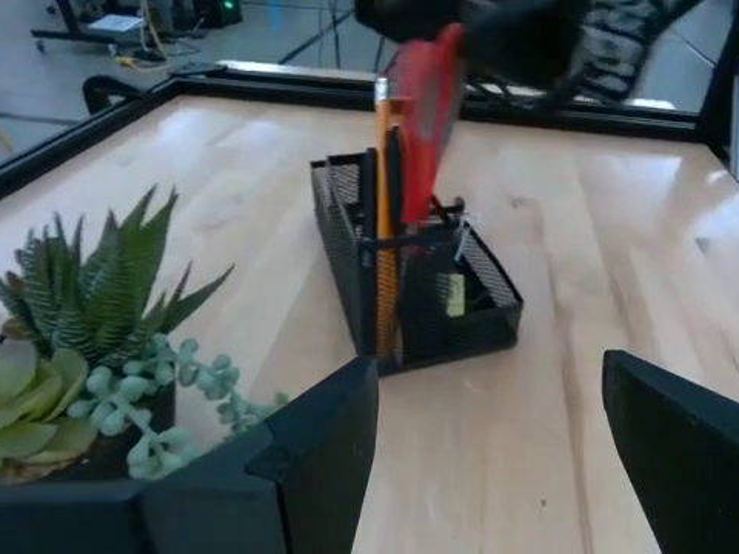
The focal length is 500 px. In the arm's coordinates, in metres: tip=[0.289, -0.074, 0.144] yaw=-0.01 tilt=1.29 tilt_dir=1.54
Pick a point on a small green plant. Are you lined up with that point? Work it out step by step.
Small green plant: at (66, 371)
Going straight down, the gripper lands: below the picture
Error right in the picture ≈ -0.155 m
Error up in the picture ≈ 0.062 m
Picture right, in the arm's axes = (cos(yaw), sin(yaw)) = (cos(-0.01), sin(-0.01)) = (1.000, -0.010)
Picture up, in the arm's axes = (-sin(yaw), cos(yaw)) = (0.010, 1.000)
Move = error right × picture right + error up × picture up = -0.155 × (1.000, -0.010) + 0.062 × (0.010, 1.000) = (-0.154, 0.064) m
New position = tip + move = (0.289, -0.074) + (-0.154, 0.064) = (0.135, -0.010) m
Length of the move = √((-0.154)² + 0.064²) = 0.167 m
Lined up (within 0.02 m)? 0.167 ≥ 0.02, so no
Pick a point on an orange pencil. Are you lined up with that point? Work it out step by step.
Orange pencil: at (382, 200)
Going straight down, the gripper lands: below the picture
Error right in the picture ≈ -0.038 m
Error up in the picture ≈ 0.170 m
Picture right, in the arm's axes = (cos(yaw), sin(yaw)) = (cos(-0.01), sin(-0.01)) = (1.000, -0.010)
Picture up, in the arm's axes = (-sin(yaw), cos(yaw)) = (0.010, 1.000)
Move = error right × picture right + error up × picture up = -0.038 × (1.000, -0.010) + 0.170 × (0.010, 1.000) = (-0.036, 0.170) m
New position = tip + move = (0.289, -0.074) + (-0.036, 0.170) = (0.253, 0.096) m
Length of the move = √((-0.036)² + 0.170²) = 0.174 m
Lined up (within 0.02 m)? 0.174 ≥ 0.02, so no
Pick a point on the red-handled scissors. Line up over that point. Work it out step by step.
Red-handled scissors: at (431, 100)
Going straight down, the gripper lands: below the picture
Error right in the picture ≈ -0.016 m
Error up in the picture ≈ 0.186 m
Picture right, in the arm's axes = (cos(yaw), sin(yaw)) = (cos(-0.01), sin(-0.01)) = (1.000, -0.010)
Picture up, in the arm's axes = (-sin(yaw), cos(yaw)) = (0.010, 1.000)
Move = error right × picture right + error up × picture up = -0.016 × (1.000, -0.010) + 0.186 × (0.010, 1.000) = (-0.014, 0.186) m
New position = tip + move = (0.289, -0.074) + (-0.014, 0.186) = (0.275, 0.112) m
Length of the move = √((-0.014)² + 0.186²) = 0.187 m
Lined up to begin with (within 0.02 m)? 0.187 ≥ 0.02, so no
